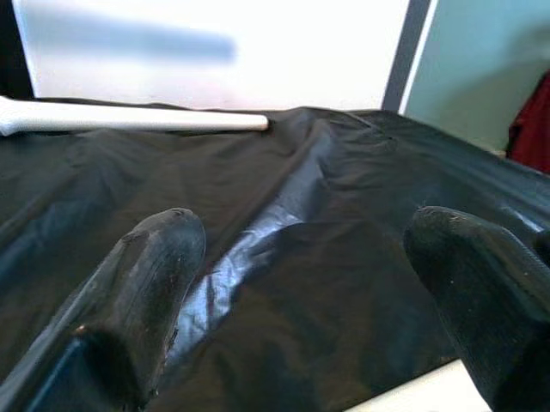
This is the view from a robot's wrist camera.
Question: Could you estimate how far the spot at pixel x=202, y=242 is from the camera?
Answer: 10.1 centimeters

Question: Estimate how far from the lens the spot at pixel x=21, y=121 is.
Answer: 36.5 centimeters

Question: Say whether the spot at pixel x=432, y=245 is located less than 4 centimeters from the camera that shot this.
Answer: No

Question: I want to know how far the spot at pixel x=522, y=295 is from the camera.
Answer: 6.1 centimeters

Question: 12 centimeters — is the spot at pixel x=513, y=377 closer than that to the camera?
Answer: Yes

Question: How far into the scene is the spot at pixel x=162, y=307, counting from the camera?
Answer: 7.3 centimeters

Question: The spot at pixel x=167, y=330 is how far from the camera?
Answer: 7.6 centimeters

